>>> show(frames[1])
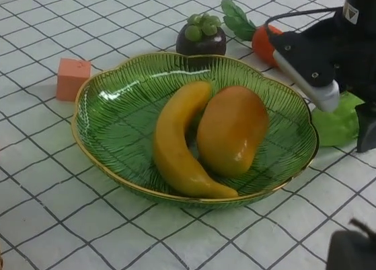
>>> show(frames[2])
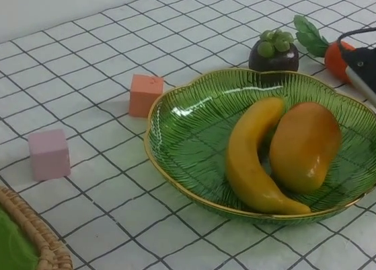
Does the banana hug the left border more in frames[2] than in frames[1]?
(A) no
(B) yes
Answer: A
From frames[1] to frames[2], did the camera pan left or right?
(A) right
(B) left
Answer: B
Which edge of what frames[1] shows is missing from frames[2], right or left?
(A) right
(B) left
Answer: A
